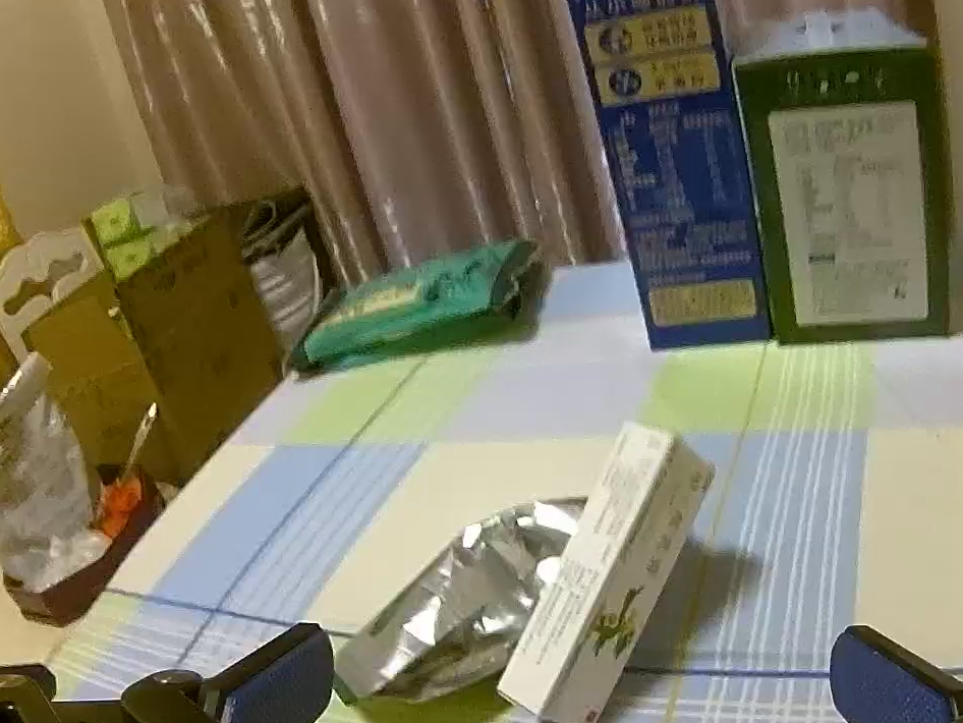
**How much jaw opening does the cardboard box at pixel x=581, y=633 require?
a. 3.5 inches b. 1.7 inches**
b

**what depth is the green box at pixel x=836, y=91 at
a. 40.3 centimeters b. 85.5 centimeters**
a

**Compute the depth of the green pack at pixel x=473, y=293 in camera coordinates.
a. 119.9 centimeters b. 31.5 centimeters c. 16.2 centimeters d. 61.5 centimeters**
d

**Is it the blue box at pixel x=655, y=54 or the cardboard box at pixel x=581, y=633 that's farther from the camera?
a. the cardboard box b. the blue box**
b

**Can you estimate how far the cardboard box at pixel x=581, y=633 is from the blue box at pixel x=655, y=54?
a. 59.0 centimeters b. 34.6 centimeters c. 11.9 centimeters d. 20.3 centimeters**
b

